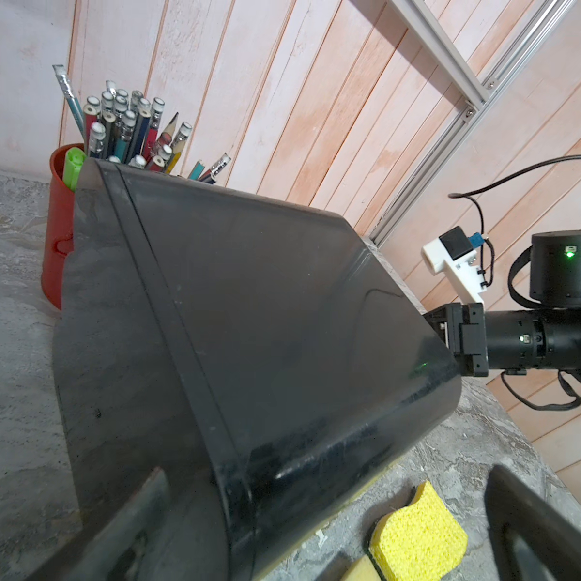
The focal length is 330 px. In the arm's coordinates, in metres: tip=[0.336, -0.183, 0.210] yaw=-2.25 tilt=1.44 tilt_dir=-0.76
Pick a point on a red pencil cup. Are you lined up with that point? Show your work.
Red pencil cup: at (57, 226)
Where the gripper would land if it went straight down: (295, 508)
Gap right in the image ~ -0.167 m
Gap up in the image ~ 0.176 m
Image right, in the arm's axes = (cos(yaw), sin(yaw)) = (cos(-2.25), sin(-2.25)) = (-0.628, -0.778)
Image up, in the arm's axes = (-sin(yaw), cos(yaw)) = (0.778, -0.628)
Move = gap right * image right + gap up * image up = -0.167 * (-0.628, -0.778) + 0.176 * (0.778, -0.628) = (0.242, 0.019) m
New position = tip + move = (0.336, -0.183) + (0.242, 0.019) = (0.578, -0.164) m
Distance to move = sqrt(0.242**2 + 0.019**2) = 0.243 m
Lined up (within 0.02 m)? 0.243 >= 0.02, so no
